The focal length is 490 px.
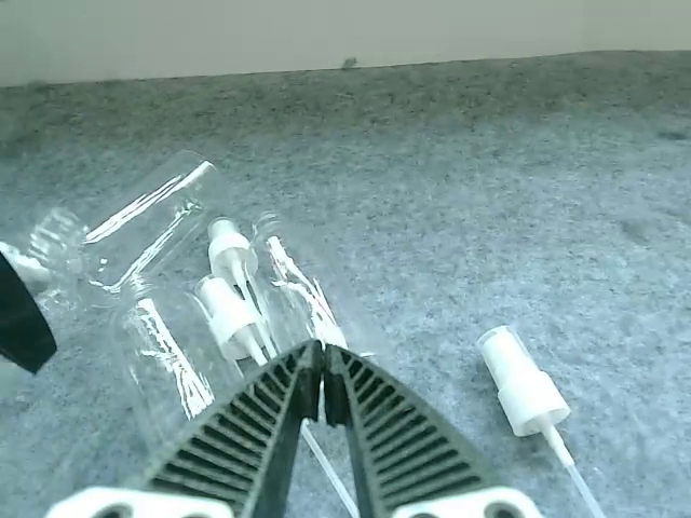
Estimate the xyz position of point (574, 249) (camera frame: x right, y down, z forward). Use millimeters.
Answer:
(117, -5, 263)

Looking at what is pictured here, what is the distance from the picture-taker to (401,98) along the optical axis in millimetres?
375

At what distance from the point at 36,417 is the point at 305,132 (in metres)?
0.23

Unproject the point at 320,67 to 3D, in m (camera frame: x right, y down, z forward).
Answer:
(-0.031, -0.162, 0.411)

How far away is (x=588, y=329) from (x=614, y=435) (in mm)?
51

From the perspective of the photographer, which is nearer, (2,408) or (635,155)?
(2,408)

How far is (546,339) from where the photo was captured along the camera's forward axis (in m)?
0.23

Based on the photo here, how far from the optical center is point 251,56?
40.2 centimetres

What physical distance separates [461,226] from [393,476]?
0.692 ft

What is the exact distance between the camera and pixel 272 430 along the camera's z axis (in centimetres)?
9.5

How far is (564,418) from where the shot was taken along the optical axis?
18.7 cm

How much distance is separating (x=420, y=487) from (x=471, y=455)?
12 mm

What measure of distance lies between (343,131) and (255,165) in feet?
0.23

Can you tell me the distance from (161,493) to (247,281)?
16.9 centimetres

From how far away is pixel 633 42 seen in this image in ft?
1.33

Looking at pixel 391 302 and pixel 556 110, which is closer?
pixel 391 302

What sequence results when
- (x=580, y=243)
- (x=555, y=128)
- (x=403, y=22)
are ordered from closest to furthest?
(x=580, y=243) → (x=555, y=128) → (x=403, y=22)

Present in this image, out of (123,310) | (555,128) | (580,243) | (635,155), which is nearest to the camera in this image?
(123,310)

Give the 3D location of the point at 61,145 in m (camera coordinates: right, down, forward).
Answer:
(-0.213, -0.082, 0.351)

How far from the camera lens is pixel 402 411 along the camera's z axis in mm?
99

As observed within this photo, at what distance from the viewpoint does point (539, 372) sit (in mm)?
194

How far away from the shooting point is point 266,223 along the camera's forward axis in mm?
285

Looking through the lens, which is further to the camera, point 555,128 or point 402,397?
point 555,128
